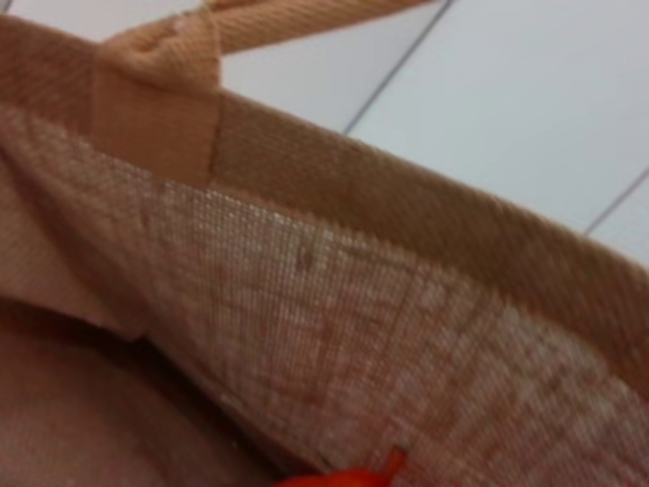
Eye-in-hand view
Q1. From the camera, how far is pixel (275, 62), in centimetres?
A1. Roughly 70.5 cm from the viewpoint.

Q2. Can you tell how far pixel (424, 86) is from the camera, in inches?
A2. The camera is 24.4 in from pixel (424, 86).

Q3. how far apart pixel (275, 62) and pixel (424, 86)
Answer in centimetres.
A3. About 18.6 cm, straight-line.

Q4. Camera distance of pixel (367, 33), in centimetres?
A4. Looks like 70.4 cm.

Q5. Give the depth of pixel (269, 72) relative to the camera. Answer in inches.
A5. Roughly 27.9 in from the viewpoint.

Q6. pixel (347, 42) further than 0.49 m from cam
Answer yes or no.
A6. yes

